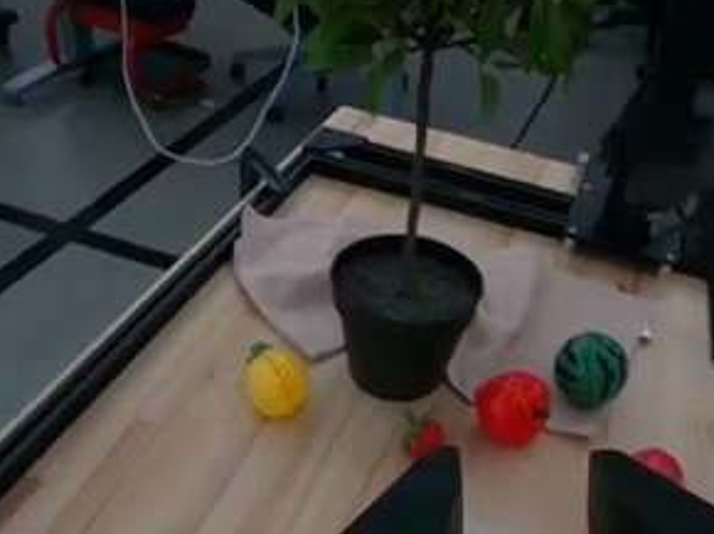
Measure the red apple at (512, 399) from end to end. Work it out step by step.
Real span ≈ 5.7 cm
Opposite edges: (512, 372), (512, 446)
Apparent span = 446 − 372 = 74 px
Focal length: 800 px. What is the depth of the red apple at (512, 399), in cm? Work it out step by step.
Distance = focal length × real span ÷ apparent span = 800 × 5.7 ÷ 74 = 61.6 cm
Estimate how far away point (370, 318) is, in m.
0.595
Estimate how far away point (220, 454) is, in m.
0.593
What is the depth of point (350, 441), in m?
0.621
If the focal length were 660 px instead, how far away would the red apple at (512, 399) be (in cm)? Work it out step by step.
Distance = focal length × real span ÷ apparent span = 660 × 5.7 ÷ 74 = 50.8 cm
